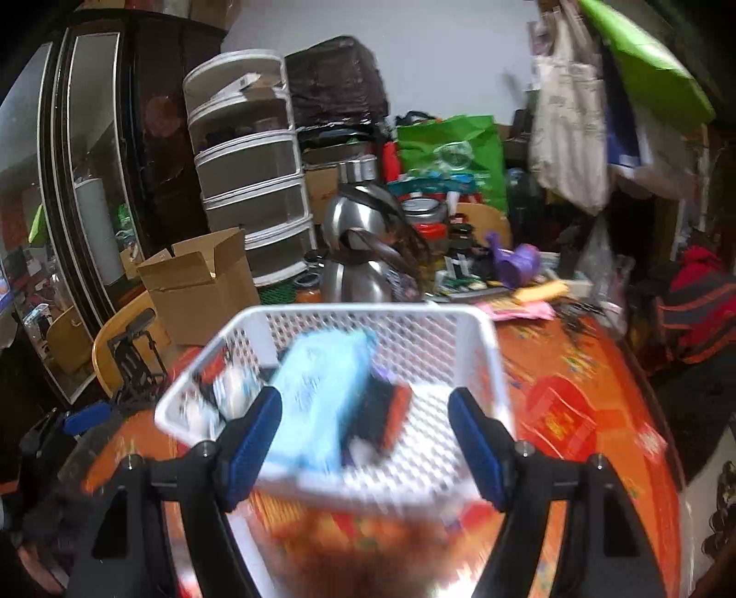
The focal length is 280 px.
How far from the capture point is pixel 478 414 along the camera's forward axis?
0.093m

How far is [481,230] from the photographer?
875 millimetres

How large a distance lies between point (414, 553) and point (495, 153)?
1109mm

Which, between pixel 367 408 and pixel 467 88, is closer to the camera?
pixel 367 408

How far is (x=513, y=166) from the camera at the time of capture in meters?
0.859

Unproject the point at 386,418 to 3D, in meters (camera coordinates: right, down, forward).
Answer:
(0.017, 0.083, 0.218)

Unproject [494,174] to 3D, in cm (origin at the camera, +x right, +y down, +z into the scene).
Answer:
(45.8, -50.3, 83.4)

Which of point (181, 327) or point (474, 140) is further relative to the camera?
point (474, 140)

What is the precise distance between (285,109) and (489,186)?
716 mm

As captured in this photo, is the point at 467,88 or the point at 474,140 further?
the point at 467,88

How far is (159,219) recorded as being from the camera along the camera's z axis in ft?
2.651

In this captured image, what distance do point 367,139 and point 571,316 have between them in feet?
2.626

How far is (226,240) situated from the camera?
1.422 ft

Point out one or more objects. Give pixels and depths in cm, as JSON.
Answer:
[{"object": "light blue package", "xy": [322, 405], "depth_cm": 21.3}, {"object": "white perforated basket", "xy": [487, 363], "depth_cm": 22.9}, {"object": "steel kettle", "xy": [363, 244], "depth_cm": 37.7}]

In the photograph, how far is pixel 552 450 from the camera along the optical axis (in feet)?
0.811

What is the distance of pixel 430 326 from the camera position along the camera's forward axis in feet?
1.038

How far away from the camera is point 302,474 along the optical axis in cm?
15.8

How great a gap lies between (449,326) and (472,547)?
239mm
